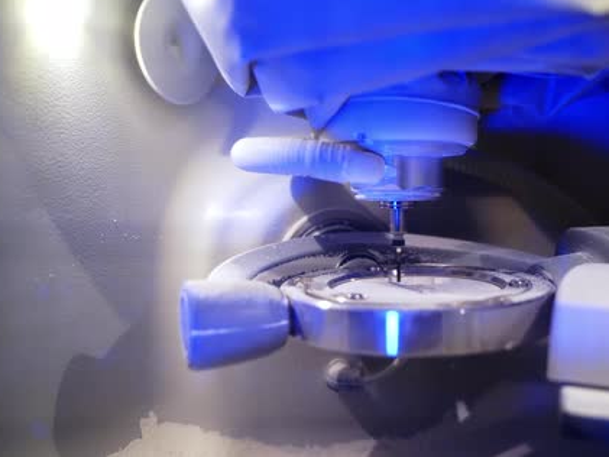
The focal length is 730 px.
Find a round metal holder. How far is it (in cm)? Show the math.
Position in the image: (417, 308)
Endpoints: (292, 311), (538, 308)
Apparent size = √((538 - 292)² + (311 - 308)²) = 246 px
Real size ≈ 9.3 cm
Depth = focal length · real size / apparent size = 730 · 9.3 / 246 = 27.6 cm
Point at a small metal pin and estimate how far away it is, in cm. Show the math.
Position in the image: (397, 233)
Endpoints: (397, 201), (398, 281)
Apparent size = √((398 - 397)² + (281 - 201)²) = 80 px
Real size ≈ 3.9 cm
Depth = focal length · real size / apparent size = 730 · 3.9 / 80 = 35.6 cm
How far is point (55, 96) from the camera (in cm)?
38.9
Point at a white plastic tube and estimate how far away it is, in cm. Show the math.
Position in the image: (308, 159)
Endpoints: (232, 151), (384, 168)
Apparent size = √((384 - 232)² + (168 - 151)²) = 153 px
Real size ≈ 6.5 cm
Depth = focal length · real size / apparent size = 730 · 6.5 / 153 = 31.0 cm
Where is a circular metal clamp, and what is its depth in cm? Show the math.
Position in the image: (363, 300)
Endpoints: (181, 308), (554, 288)
Apparent size = √((554 - 181)² + (308 - 288)²) = 374 px
Real size ≈ 14.4 cm
Depth = focal length · real size / apparent size = 730 · 14.4 / 374 = 28.1 cm
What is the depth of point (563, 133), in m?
0.418
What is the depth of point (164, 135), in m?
0.417
